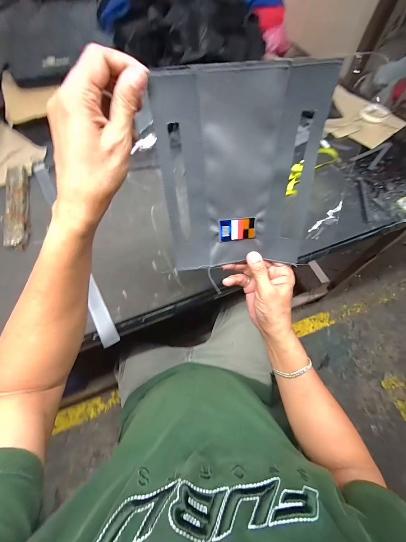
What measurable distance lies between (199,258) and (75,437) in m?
1.293

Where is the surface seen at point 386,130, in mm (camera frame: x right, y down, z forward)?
(592, -453, 735)

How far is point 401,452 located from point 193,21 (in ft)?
6.439

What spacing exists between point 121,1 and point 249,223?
1.385m

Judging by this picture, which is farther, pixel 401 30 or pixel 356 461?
pixel 401 30

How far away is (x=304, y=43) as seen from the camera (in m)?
1.811

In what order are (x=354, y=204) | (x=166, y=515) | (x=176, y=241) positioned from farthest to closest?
(x=354, y=204), (x=176, y=241), (x=166, y=515)

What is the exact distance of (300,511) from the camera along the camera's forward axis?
0.195m

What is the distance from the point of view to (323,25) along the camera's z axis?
1680mm

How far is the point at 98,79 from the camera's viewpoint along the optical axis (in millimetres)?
186

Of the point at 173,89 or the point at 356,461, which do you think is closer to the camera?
the point at 173,89

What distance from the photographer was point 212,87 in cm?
20.9

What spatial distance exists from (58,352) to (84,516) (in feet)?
0.511

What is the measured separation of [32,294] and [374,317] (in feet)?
5.372

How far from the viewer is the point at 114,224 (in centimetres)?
55.5

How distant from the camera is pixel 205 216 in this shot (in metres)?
0.294

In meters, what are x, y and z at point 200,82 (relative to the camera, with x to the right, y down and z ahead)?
(-0.002, -0.171, 0.207)

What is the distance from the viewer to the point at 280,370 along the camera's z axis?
14.03 inches

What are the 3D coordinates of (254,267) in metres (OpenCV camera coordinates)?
(0.075, -0.005, 0.328)

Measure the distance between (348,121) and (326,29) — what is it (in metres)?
1.666

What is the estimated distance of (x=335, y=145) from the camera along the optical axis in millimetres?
703

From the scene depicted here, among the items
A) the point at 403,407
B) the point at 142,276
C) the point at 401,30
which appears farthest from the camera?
the point at 401,30

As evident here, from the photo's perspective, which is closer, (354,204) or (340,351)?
(354,204)
